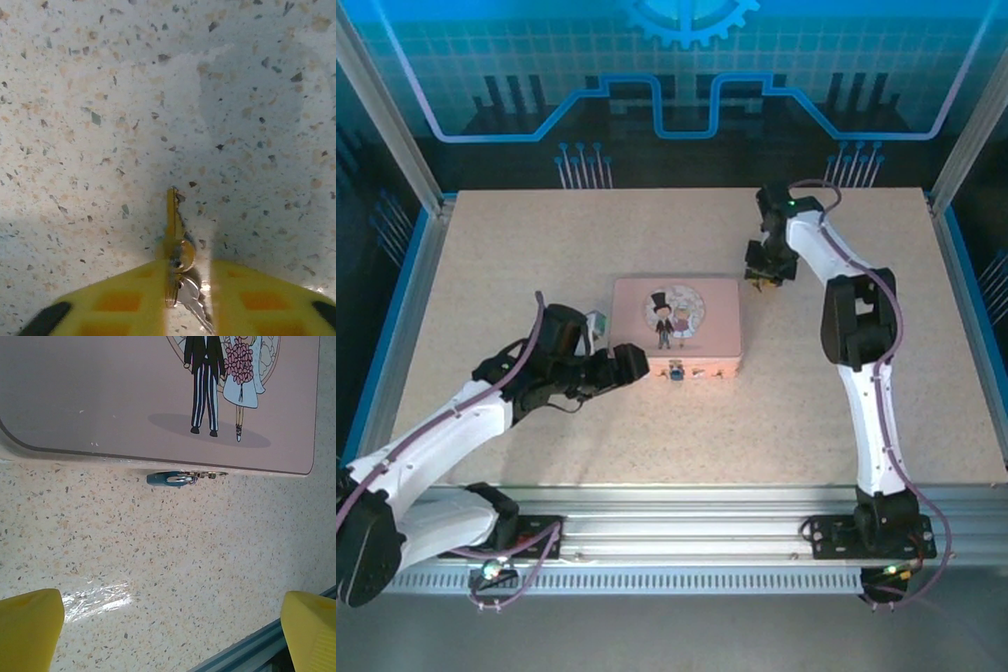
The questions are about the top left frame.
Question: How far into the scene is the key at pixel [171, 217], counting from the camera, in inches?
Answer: 3.5in.

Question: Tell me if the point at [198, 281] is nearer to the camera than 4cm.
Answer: Nope.

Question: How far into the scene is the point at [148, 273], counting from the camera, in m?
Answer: 0.081m.

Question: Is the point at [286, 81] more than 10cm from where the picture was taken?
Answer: Nope.

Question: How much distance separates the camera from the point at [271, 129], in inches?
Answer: 2.9in.

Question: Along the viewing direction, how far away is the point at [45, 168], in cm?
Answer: 9.8cm.

